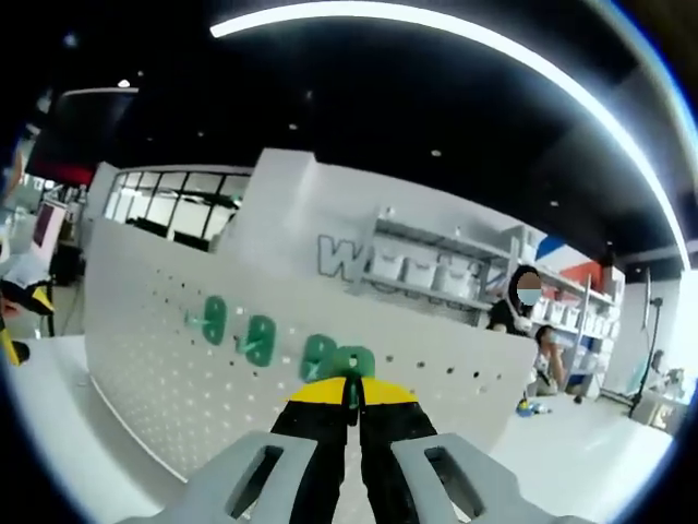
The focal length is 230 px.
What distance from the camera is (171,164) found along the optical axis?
3370 millimetres

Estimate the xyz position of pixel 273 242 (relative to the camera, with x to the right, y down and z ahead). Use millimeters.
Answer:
(-896, -299, 2502)

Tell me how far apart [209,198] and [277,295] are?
4.171m

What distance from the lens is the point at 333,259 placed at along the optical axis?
2638mm

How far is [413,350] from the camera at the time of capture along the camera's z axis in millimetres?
166

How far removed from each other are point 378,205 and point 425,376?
8.692ft

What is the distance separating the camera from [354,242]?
2.637 meters

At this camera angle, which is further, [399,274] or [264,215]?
[264,215]

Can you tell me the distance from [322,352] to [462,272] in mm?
2078

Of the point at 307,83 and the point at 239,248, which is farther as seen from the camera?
the point at 239,248

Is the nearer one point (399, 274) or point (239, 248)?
point (399, 274)

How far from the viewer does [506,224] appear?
2.525 metres

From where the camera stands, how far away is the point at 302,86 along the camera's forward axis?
171.0cm

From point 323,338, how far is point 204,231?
13.120 ft

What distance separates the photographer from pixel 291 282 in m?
0.177

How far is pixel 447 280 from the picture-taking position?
77.30 inches

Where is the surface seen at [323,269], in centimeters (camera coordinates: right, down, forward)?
(-33.2, -0.3, 263.2)
